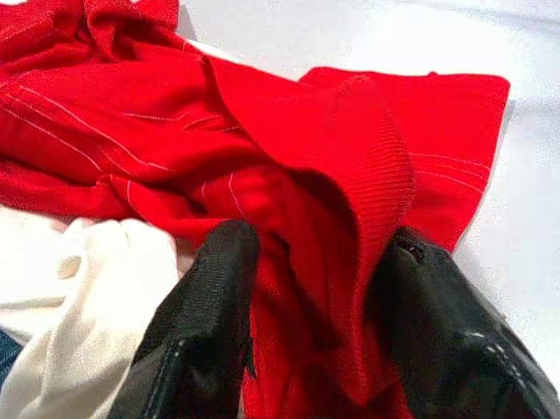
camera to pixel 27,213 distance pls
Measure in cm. 15.5 cm
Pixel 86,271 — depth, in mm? 119 mm
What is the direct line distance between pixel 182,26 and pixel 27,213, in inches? 8.4 in
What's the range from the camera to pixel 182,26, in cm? 30.0 cm
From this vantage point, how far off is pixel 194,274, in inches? 2.8 in
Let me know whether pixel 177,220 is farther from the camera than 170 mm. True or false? false
